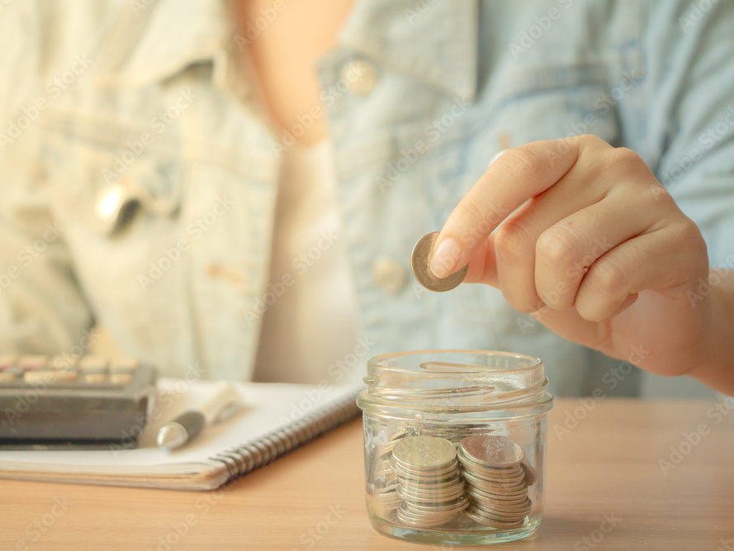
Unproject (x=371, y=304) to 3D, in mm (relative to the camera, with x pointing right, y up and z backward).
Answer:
(8, -45, -974)

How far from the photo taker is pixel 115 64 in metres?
1.10

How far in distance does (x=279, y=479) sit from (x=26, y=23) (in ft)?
3.48

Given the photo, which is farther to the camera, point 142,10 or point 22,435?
point 142,10

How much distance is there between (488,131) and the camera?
95cm

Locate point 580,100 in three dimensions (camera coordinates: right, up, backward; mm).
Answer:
(312, 256, -920)

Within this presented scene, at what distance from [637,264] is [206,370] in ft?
2.75

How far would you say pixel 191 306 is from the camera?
1.08 m

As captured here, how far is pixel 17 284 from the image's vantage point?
3.58 feet

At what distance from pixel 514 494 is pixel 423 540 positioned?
0.06 metres

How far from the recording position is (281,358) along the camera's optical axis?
1.08m

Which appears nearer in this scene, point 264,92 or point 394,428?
point 394,428

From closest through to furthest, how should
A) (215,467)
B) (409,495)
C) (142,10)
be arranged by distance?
(409,495) < (215,467) < (142,10)

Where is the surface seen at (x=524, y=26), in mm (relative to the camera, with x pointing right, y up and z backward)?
(235, 372, -939)

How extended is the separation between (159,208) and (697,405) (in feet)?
2.79

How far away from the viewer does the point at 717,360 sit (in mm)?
517

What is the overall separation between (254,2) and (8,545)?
3.35 feet

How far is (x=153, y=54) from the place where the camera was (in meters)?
1.08

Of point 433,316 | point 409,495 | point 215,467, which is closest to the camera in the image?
point 409,495

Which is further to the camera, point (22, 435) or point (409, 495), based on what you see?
point (22, 435)

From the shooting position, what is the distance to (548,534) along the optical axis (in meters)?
0.37

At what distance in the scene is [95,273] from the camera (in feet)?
3.64

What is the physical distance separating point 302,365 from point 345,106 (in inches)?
17.1
